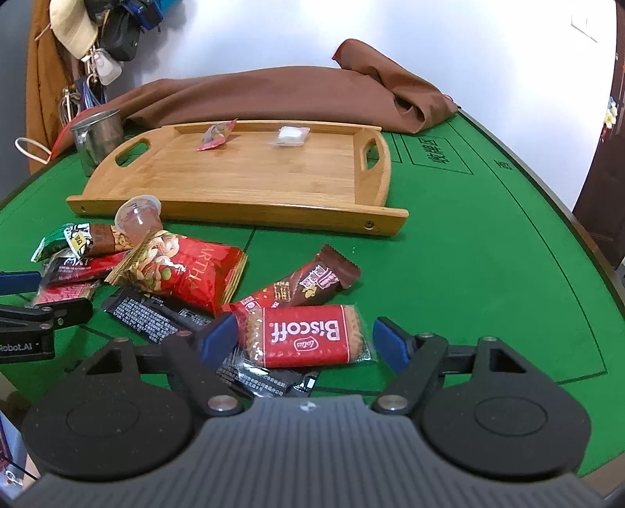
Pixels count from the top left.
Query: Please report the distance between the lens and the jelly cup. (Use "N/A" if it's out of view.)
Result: About 21.7 cm
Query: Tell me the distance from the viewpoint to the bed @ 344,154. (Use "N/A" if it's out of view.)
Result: N/A
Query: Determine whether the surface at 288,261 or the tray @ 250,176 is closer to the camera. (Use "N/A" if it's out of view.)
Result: The surface at 288,261
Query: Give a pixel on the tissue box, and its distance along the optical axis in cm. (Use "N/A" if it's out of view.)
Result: N/A
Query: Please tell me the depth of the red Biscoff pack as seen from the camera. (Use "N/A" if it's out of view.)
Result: About 15.2 cm
